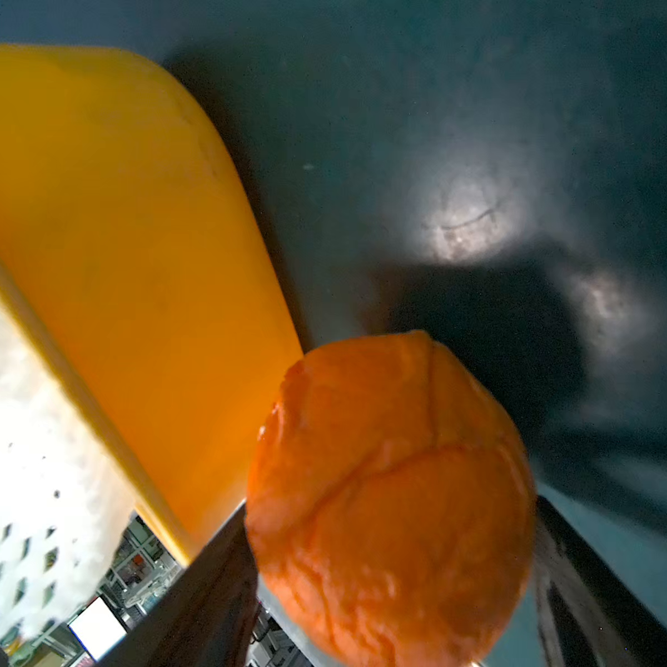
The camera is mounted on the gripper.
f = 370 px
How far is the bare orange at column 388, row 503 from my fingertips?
30 millimetres.
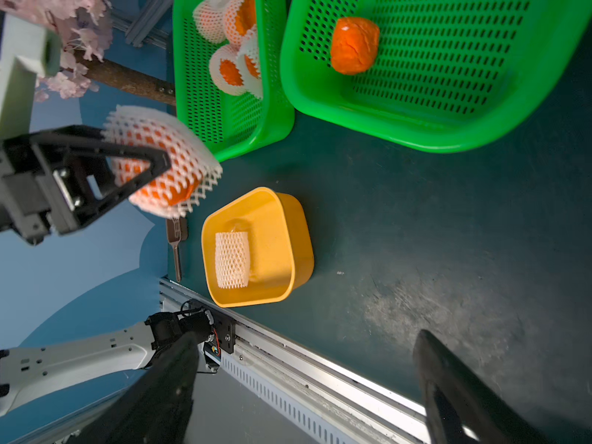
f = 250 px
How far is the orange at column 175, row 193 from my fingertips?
189 millimetres.
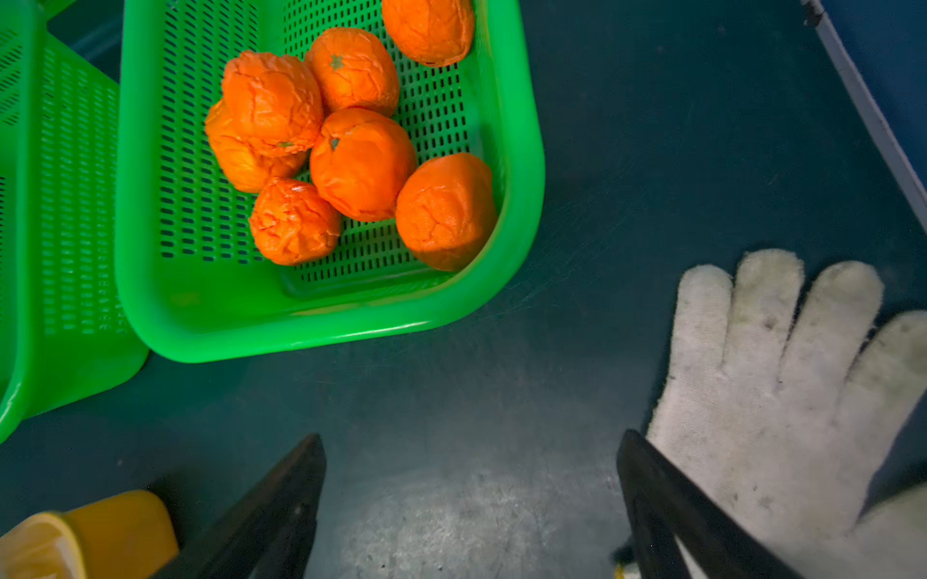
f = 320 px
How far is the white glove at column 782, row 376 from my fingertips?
199 millimetres.
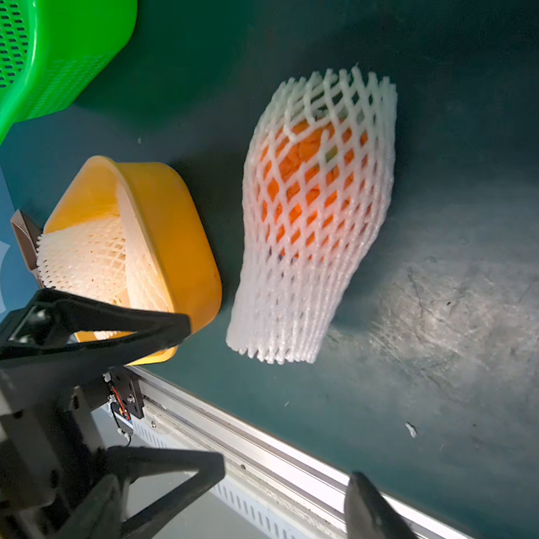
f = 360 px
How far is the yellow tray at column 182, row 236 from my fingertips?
216 millimetres.
